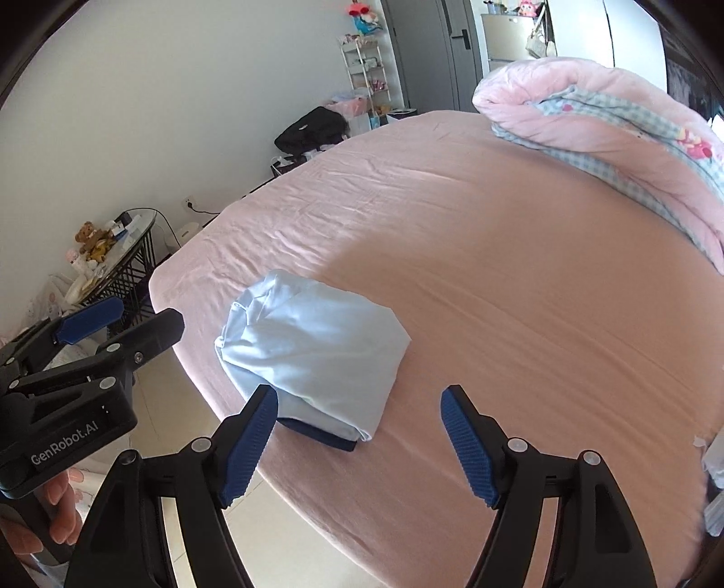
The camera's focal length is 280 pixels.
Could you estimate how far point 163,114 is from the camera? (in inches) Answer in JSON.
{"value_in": 40.0}
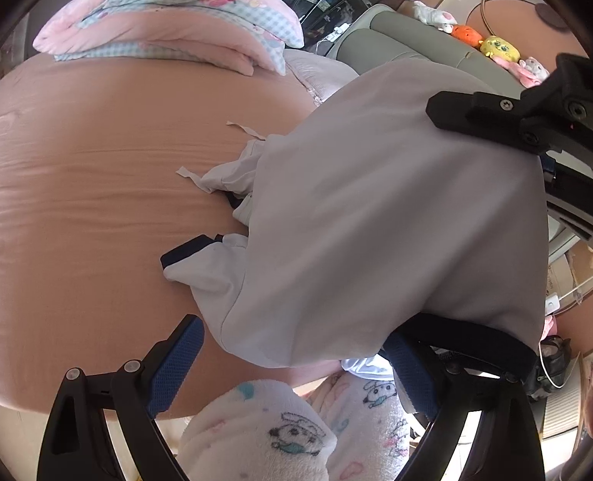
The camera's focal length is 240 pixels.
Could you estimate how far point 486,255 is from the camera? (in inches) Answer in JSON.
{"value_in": 2.6}
